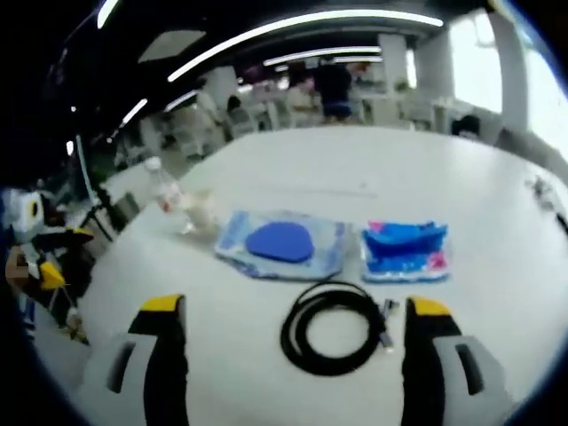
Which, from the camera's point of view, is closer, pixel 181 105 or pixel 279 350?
pixel 279 350

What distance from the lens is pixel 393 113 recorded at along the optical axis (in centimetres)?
222.1

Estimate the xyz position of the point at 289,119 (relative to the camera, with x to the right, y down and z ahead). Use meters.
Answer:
(-0.034, -1.272, 2.240)

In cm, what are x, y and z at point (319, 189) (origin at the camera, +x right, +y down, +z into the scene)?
(5.8, -5.9, 40.8)

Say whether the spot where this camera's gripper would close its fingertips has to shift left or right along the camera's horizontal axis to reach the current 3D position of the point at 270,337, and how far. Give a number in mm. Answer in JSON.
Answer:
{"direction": "left", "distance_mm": 37}

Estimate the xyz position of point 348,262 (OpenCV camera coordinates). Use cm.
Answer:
(7.8, 6.3, 24.9)

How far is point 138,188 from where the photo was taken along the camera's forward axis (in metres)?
1.468

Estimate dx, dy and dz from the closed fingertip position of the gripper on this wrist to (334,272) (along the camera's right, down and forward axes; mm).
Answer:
(40, 13, 93)

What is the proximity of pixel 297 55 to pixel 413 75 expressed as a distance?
3.200 meters

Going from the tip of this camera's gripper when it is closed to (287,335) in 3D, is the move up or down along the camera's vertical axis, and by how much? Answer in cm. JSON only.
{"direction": "down", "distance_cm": 7.6}

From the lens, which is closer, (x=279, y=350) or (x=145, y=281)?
(x=279, y=350)

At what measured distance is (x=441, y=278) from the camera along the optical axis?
185mm

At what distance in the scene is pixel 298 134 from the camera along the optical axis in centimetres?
82.7

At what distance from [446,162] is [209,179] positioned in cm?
77.3

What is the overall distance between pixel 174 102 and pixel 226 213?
5071 mm

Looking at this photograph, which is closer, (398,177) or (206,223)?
(206,223)

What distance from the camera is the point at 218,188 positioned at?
519 millimetres

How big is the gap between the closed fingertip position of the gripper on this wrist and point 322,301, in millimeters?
85

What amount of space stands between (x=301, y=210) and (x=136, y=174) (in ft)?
6.681

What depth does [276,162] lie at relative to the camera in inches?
22.71

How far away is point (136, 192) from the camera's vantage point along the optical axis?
4.761 feet

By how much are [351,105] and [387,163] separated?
97.40 inches

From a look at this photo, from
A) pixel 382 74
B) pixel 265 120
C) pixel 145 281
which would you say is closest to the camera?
pixel 145 281

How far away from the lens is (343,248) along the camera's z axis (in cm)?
24.3

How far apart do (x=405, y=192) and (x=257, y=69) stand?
3.637 m

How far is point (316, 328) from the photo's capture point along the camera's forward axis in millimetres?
184

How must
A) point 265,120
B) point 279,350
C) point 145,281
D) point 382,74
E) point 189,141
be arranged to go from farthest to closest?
point 382,74 > point 265,120 > point 189,141 > point 145,281 > point 279,350
